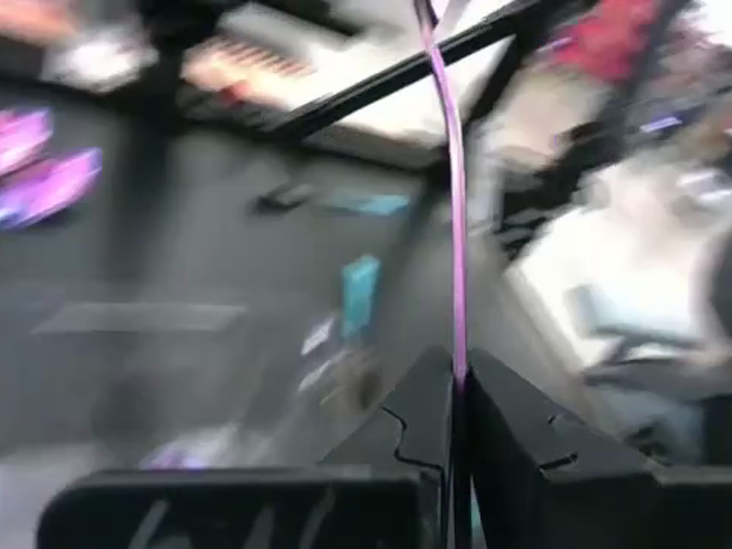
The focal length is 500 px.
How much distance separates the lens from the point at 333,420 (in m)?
0.336

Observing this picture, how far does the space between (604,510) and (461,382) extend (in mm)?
49

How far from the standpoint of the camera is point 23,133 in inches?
15.05

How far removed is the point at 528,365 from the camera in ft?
1.532

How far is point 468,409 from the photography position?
0.089 metres

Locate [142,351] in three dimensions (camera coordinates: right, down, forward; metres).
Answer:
(-0.137, 0.048, 0.317)

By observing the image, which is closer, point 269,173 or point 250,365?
point 250,365

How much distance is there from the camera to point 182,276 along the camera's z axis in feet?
1.234

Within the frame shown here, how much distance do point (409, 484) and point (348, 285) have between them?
0.411m

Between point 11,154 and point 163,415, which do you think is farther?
point 11,154

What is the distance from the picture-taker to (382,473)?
0.035 meters

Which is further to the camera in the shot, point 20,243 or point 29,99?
point 29,99

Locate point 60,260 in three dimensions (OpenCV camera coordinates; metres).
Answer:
(-0.201, -0.009, 0.344)

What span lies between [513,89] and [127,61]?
42.7 cm

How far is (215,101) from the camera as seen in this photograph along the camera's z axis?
53.7 cm

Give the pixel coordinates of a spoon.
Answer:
(458, 226)

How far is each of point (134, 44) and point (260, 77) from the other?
16.8cm

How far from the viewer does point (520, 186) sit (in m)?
0.756
